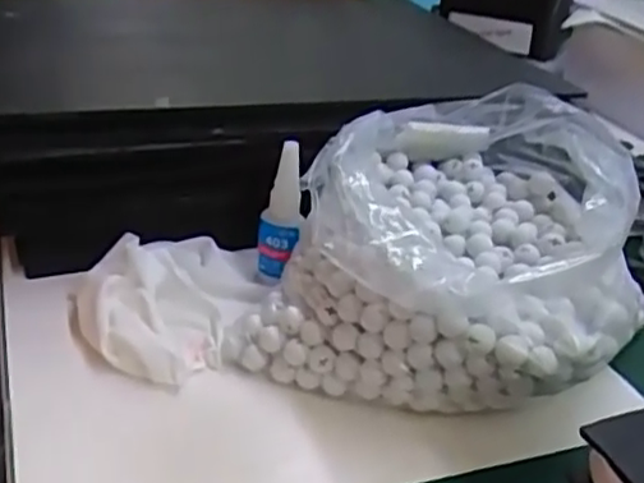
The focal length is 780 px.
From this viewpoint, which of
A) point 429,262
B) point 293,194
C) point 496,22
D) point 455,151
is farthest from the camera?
point 496,22

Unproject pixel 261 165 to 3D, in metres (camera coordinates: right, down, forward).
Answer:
(-0.046, -0.057, 0.588)

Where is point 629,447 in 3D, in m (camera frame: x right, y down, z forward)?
(0.134, 0.090, 0.345)

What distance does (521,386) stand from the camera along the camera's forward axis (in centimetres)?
43.1

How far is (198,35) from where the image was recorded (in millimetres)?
735

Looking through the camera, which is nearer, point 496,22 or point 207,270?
point 207,270

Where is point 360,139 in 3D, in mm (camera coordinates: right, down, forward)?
(28, -73, 564)

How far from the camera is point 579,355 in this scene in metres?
0.41

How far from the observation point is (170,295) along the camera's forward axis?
1.650ft

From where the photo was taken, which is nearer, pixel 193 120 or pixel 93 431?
pixel 93 431

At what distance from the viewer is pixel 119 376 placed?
476 millimetres

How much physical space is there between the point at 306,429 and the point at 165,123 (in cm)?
24.2

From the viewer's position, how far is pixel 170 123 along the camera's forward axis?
55.8 centimetres

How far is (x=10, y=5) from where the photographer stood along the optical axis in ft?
2.33

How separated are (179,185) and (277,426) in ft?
0.67

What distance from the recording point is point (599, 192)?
46.9 centimetres

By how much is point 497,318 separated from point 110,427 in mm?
233

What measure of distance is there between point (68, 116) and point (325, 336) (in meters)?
0.24

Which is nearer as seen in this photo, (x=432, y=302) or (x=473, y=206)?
(x=432, y=302)

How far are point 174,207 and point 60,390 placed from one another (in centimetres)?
16.4

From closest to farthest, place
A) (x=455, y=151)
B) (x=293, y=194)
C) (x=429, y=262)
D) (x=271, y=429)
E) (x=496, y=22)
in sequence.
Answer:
(x=429, y=262) < (x=271, y=429) < (x=293, y=194) < (x=455, y=151) < (x=496, y=22)

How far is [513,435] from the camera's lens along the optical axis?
18.49 inches

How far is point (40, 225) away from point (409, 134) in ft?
0.93
